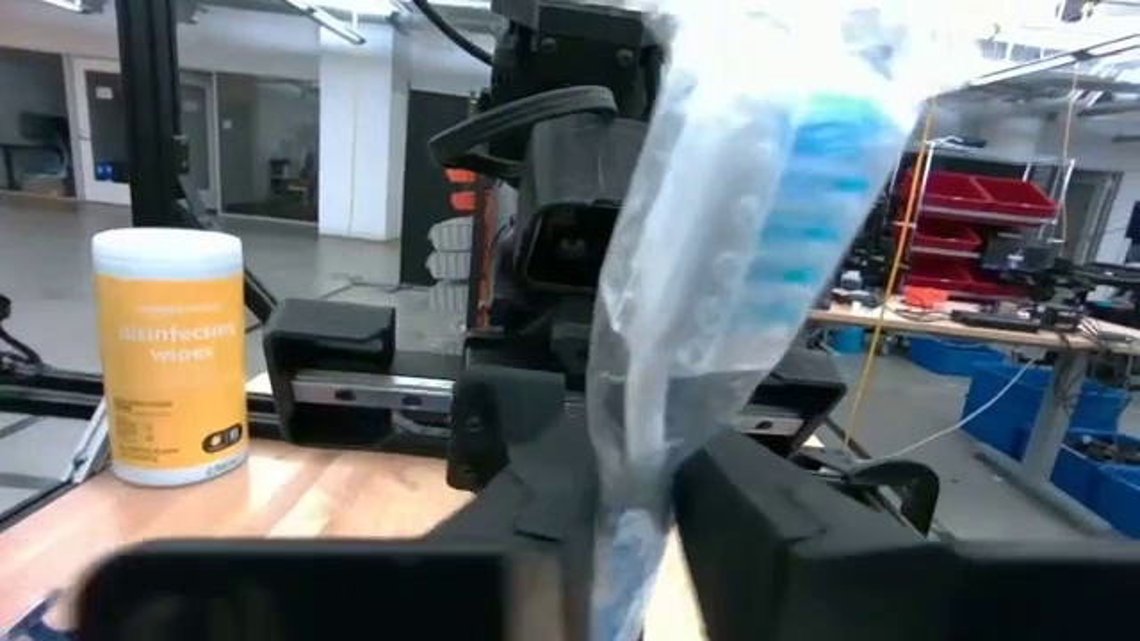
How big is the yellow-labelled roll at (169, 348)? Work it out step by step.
Actual size ≈ 22.0 cm
Edges: (166, 229), (174, 485)
Size in pixels = √((174 - 166)² + (485 - 229)²) = 256 px
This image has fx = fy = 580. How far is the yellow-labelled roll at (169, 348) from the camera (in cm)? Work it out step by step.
Depth = focal length · actual size / size in pixels = 580 · 22.0 / 256 = 49.8 cm
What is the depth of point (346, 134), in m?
5.00
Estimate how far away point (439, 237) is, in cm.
301.6
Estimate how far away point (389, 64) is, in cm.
486.6
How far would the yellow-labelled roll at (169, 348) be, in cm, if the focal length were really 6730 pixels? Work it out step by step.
Depth = focal length · actual size / size in pixels = 6730 · 22.0 / 256 = 578.4 cm
